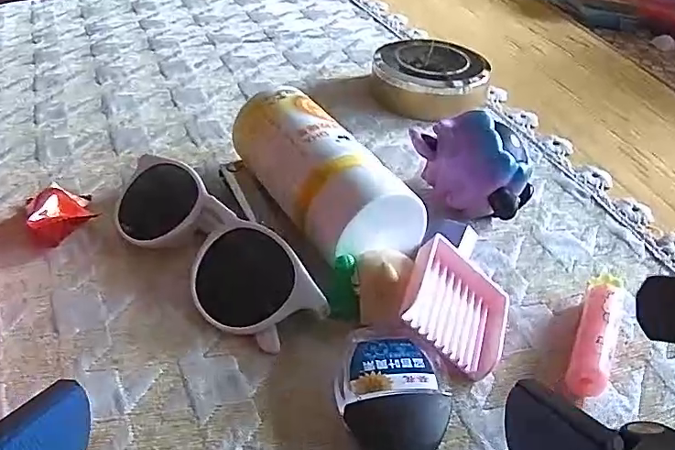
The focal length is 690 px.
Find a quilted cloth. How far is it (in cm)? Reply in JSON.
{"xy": [87, 70], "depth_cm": 45.2}
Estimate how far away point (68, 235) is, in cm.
30.5
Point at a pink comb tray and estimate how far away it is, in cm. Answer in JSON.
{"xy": [454, 305], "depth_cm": 25.5}
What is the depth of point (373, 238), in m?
0.267
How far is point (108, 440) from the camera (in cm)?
21.7
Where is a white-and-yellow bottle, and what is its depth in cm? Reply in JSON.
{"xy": [325, 171], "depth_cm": 27.6}
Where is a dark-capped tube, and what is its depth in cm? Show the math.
Position in the image: (392, 400)
Opposite edges: (338, 376), (450, 415)
Apparent span = sqrt((450 - 338)**2 + (415 - 376)**2) = 119 px
Actual span ~ 4.0 cm
Distance from the camera = focal length * actual span / apparent span = 690 * 4.0 / 119 = 23.2 cm
